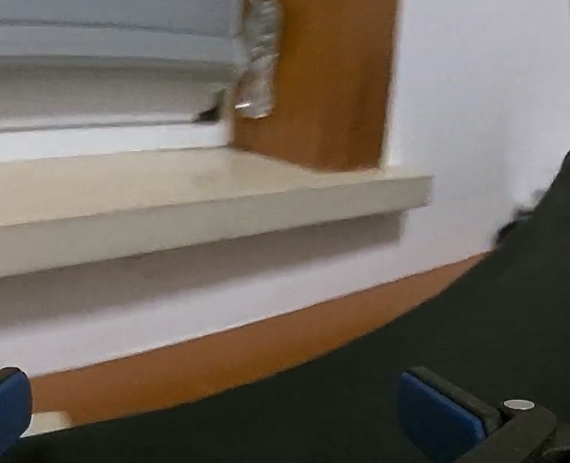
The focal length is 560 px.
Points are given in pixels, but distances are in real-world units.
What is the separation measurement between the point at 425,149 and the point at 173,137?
0.837ft

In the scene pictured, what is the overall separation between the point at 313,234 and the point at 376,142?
89 millimetres

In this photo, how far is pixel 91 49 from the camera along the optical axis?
33.9cm

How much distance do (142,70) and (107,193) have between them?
0.116 m

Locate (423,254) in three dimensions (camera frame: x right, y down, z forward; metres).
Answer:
(0.146, 0.024, 0.582)

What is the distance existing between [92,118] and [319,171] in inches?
6.79

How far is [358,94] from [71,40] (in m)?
0.212

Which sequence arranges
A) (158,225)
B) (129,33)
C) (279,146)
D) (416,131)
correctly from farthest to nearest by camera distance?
1. (416,131)
2. (279,146)
3. (129,33)
4. (158,225)

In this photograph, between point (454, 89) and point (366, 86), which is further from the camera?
point (454, 89)

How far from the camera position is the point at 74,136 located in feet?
1.250

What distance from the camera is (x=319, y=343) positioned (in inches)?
16.11

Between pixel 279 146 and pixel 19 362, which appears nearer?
pixel 19 362

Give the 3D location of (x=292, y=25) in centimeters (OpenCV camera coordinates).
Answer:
(0.8, -15.4, 40.8)

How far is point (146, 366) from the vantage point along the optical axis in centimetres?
34.3

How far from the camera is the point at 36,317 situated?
0.994 feet

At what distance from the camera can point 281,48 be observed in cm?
41.7

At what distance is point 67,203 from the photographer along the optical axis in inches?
11.04

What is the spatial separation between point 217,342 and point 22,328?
138 mm

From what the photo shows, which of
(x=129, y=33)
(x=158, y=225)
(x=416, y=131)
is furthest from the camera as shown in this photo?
(x=416, y=131)

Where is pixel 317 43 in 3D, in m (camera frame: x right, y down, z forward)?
(0.026, -0.137, 0.400)

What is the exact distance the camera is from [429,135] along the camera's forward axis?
550mm

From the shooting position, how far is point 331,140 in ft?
1.377

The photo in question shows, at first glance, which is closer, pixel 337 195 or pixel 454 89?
pixel 337 195
